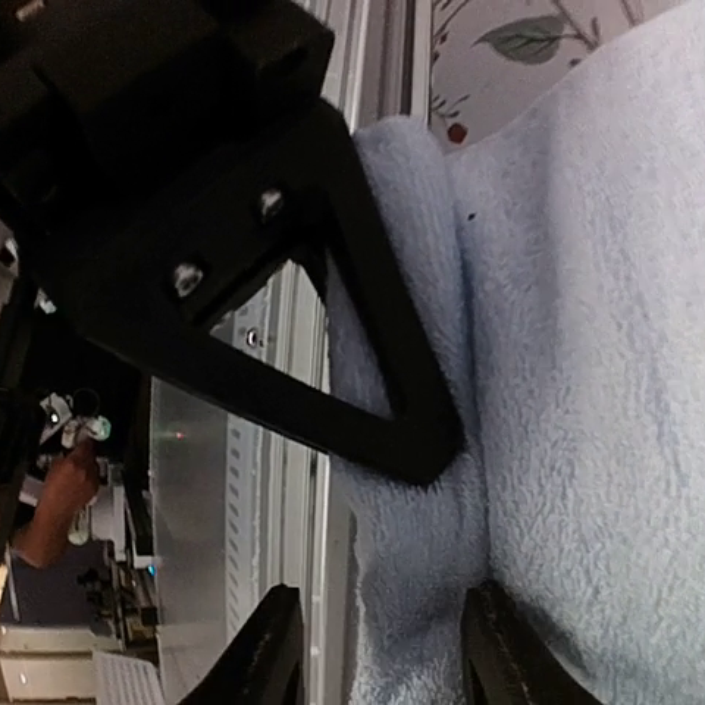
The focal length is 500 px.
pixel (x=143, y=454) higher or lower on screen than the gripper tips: higher
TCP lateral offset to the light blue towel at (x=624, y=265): right: 4 cm
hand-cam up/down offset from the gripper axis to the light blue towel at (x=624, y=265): up: 7 cm
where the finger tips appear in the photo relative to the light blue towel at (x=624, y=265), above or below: below
